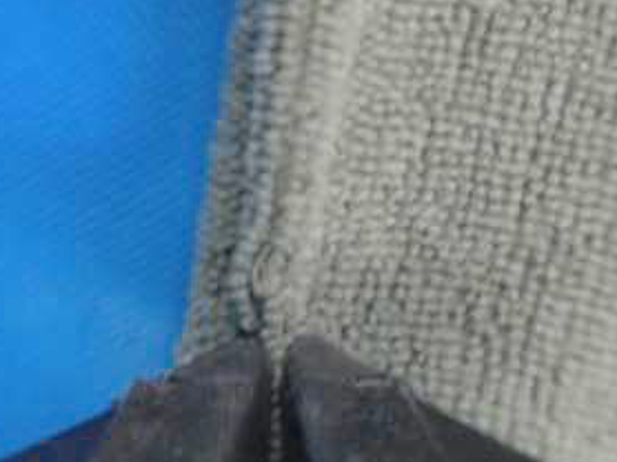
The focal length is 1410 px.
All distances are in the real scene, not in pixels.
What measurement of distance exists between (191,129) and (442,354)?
0.04 meters

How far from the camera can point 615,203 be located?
171mm

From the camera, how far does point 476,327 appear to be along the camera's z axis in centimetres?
17.1

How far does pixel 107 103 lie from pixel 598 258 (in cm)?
6.2

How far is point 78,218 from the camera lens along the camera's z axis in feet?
0.50

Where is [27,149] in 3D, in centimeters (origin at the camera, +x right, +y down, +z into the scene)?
(-3.0, -0.9, 15.1)

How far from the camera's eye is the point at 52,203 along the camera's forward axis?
15.2cm

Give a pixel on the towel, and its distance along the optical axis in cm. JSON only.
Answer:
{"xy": [578, 134], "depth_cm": 17.0}

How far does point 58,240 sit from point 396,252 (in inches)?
1.61

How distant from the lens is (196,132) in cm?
16.5

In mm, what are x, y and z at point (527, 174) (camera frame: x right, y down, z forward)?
(26, -7, 170)

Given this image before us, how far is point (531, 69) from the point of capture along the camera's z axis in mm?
169

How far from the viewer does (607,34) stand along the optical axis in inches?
6.70

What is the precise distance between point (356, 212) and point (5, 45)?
1.79 inches

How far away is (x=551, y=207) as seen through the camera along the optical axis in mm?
170
